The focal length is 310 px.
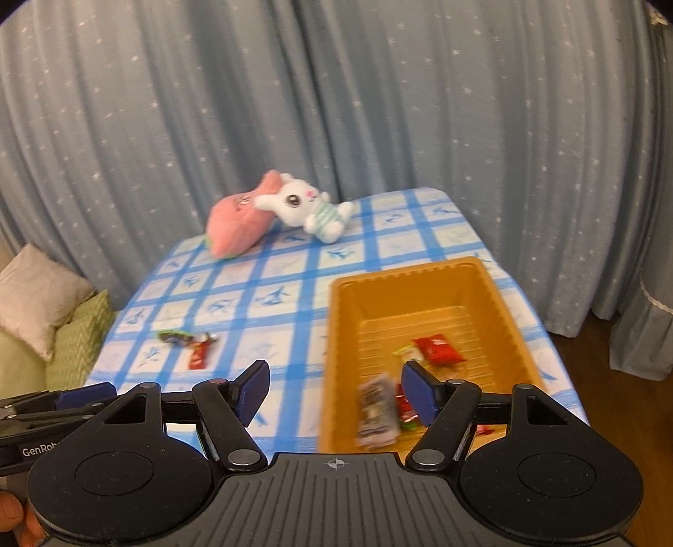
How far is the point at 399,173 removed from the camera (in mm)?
828

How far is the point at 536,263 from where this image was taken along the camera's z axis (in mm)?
1023

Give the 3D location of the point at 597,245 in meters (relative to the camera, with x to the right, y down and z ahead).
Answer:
(0.926, -0.162, 0.822)

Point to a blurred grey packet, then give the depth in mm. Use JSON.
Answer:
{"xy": [377, 412], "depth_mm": 301}

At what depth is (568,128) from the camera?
26.56 inches

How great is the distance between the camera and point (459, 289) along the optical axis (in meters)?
0.420

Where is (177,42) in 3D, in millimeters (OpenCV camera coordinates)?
(-418, -659, 555)

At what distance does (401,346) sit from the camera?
15.84 inches

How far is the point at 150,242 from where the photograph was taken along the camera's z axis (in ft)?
3.171

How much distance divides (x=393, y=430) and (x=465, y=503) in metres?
0.257

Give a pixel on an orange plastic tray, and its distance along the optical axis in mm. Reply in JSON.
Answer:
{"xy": [421, 280], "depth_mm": 422}

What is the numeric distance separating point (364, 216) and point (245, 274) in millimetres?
299

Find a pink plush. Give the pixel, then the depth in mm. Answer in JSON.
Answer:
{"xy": [240, 223], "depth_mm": 640}

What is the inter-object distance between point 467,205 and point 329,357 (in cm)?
74.1

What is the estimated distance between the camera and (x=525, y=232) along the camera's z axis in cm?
97.1

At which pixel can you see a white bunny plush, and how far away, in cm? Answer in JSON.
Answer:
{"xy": [311, 211], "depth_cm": 61.0}

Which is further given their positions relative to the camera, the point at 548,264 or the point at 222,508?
the point at 548,264

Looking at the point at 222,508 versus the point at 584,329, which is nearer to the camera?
the point at 222,508

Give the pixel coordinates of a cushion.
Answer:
(38, 295)

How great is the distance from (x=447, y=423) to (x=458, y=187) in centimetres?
90.2

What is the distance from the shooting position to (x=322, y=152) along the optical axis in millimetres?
774

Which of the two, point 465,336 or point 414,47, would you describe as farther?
point 414,47
